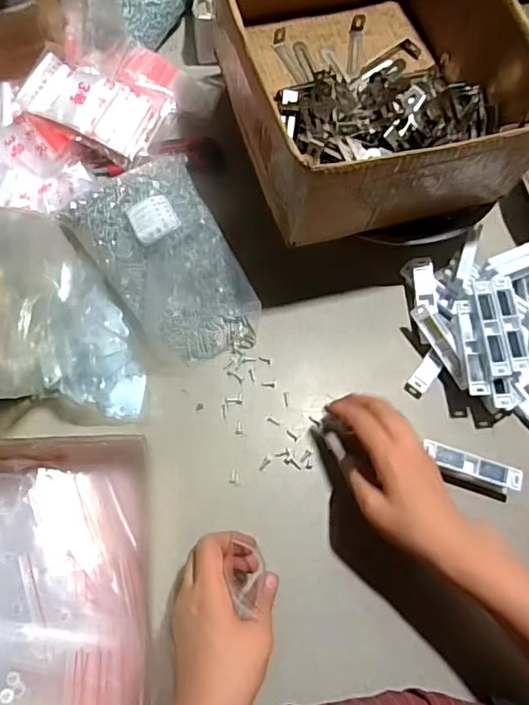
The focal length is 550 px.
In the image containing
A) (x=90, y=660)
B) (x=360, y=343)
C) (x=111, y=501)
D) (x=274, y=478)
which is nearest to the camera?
(x=90, y=660)

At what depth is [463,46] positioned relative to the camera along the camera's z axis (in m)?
0.579

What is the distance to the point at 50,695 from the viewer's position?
440 millimetres

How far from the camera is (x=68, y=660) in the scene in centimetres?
43.8

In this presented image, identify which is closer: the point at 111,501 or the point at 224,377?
the point at 111,501

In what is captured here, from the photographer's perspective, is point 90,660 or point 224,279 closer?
point 90,660

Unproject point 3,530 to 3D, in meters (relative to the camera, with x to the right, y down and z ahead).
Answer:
(-0.224, 0.152, 0.468)

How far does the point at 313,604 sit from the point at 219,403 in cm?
20.2

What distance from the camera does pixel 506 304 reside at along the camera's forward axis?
54.7 cm

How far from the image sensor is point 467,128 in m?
0.563

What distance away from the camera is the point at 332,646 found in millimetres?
493

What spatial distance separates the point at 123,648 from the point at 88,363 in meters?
0.254

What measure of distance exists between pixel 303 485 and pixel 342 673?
15.7 centimetres

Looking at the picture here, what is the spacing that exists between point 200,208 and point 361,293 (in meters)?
0.200

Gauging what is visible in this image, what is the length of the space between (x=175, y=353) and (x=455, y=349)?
0.919 ft

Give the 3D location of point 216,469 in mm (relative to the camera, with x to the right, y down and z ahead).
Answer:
(-47, 113, 536)

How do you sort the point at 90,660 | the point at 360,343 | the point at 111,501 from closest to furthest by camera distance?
1. the point at 90,660
2. the point at 111,501
3. the point at 360,343

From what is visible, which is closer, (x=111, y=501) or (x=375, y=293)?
(x=111, y=501)

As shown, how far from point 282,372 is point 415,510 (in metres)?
0.194

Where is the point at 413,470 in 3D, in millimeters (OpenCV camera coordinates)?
(119, 95, 456)

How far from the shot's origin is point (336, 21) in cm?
63.1

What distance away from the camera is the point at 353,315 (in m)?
0.607

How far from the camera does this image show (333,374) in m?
0.582
